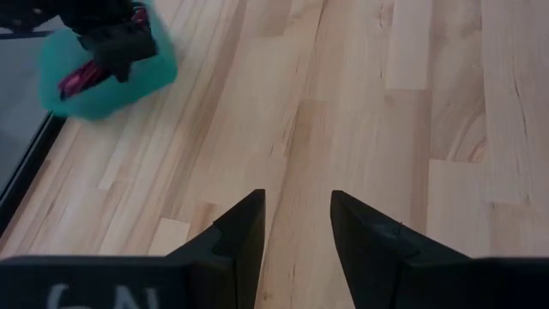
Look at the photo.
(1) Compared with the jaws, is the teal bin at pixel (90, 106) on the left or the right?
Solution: left
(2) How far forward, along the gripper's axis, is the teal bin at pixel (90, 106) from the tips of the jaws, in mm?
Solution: 288 mm
